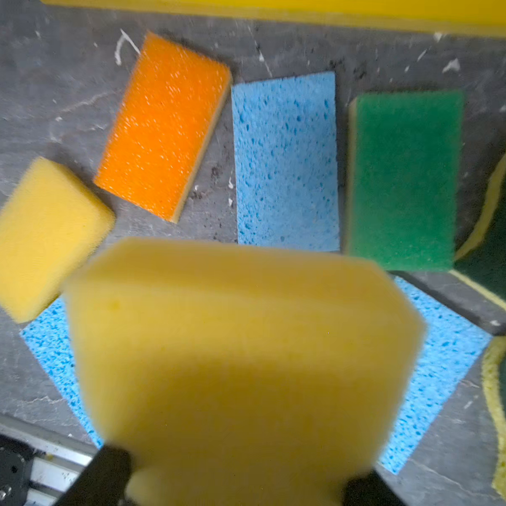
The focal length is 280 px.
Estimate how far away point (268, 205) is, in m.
0.21
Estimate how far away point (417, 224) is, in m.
0.19
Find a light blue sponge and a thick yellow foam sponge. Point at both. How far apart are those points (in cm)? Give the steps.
Light blue sponge: pixel (283, 111), depth ≈ 20.7 cm
Thick yellow foam sponge: pixel (53, 222), depth ≈ 22.2 cm
Gap in the image plane ≈ 19.2 cm
Depth gap = 22.2 − 20.7 = 1.5 cm
Distance = √(gap in the image plane² + depth gap²) = √(19.2² + 1.5²) = 19.3 cm
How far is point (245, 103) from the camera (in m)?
0.21
